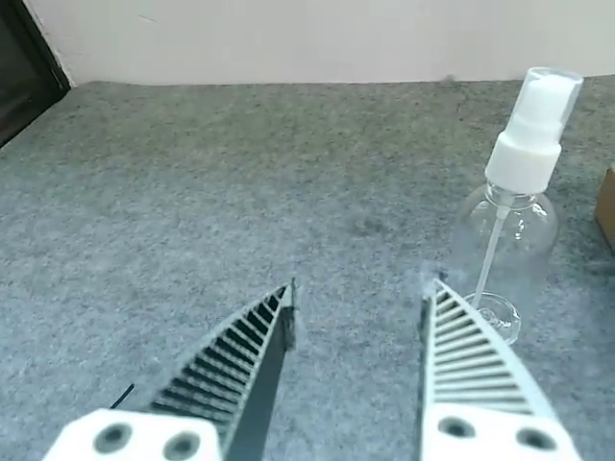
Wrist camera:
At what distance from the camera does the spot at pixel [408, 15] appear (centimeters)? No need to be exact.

Depth: 40 cm.

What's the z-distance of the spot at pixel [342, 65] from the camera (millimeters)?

I'd say 446 mm.

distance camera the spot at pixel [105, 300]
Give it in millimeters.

Roughly 303 mm from the viewpoint.

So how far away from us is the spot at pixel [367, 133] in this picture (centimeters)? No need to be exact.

Depth: 39 cm.

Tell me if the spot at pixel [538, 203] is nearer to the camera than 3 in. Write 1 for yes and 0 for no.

0

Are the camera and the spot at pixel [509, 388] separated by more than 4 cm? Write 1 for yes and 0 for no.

1

